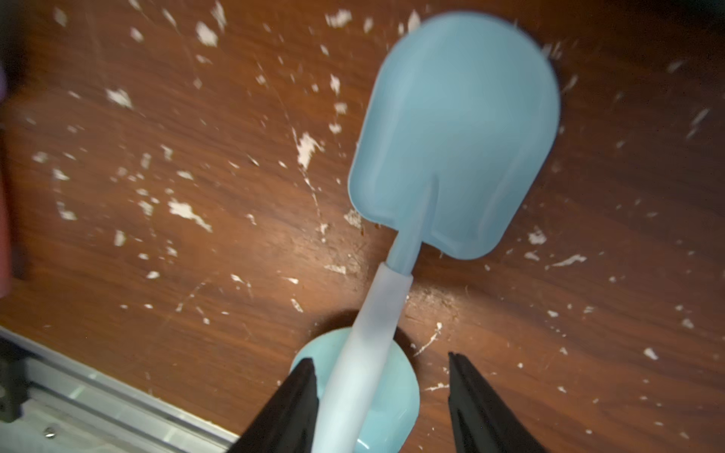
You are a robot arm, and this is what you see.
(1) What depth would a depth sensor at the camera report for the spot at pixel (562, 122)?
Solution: approximately 12.6 cm
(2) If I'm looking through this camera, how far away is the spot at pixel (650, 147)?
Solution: approximately 12.3 cm
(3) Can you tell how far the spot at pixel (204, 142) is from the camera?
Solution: approximately 15.7 cm
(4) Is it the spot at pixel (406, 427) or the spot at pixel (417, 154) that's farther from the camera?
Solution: the spot at pixel (406, 427)
